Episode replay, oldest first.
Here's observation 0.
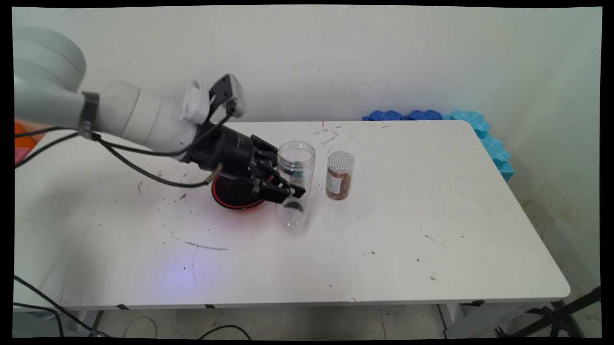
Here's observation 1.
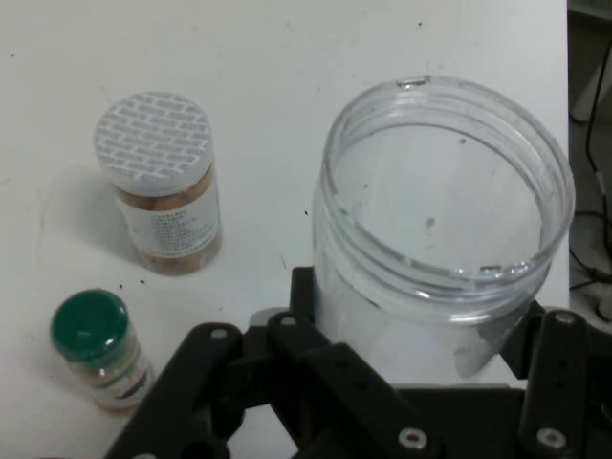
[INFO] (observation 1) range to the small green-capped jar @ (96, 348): 278 mm
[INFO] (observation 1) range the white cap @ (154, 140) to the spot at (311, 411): 238 mm
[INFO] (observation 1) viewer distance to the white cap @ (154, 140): 323 mm
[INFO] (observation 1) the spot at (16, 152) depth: 450 mm
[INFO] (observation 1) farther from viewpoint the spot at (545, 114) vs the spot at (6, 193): the spot at (545, 114)
